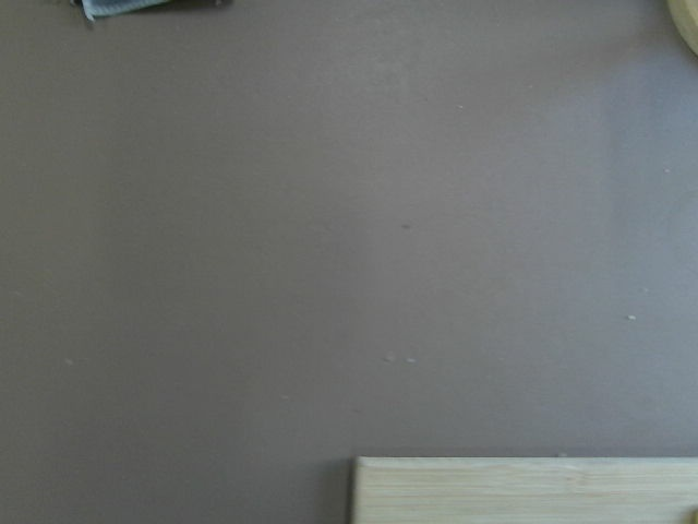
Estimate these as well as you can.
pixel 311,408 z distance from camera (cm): 33.9
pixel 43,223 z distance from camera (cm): 33.6
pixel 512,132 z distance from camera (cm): 38.5
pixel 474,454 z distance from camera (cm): 34.6
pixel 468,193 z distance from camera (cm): 37.4
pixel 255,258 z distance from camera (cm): 34.9
